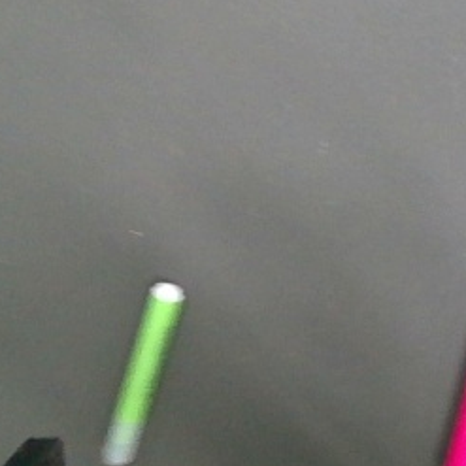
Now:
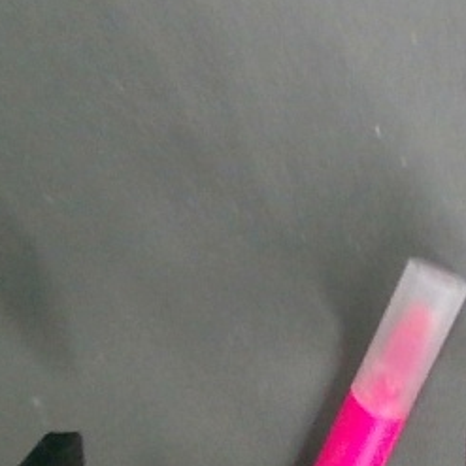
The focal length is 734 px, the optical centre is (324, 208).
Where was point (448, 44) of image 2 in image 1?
out of view
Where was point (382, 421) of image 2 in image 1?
out of view
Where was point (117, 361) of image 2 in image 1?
[370, 367]
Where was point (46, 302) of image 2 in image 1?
[334, 350]
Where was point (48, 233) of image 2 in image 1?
[330, 321]
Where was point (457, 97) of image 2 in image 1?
out of view
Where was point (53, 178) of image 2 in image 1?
[329, 299]
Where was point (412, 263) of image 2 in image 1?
out of view
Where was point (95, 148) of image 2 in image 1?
[345, 284]
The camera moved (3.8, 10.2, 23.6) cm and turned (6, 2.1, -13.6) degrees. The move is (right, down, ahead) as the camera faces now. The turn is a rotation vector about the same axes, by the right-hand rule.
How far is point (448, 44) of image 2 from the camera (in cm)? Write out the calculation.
Same point in image 1: out of view, so can't triangulate
Estimated depth ≈ 16.7 cm
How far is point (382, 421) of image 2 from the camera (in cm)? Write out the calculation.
Same point in image 1: out of view, so can't triangulate
Estimated depth ≈ 17.7 cm
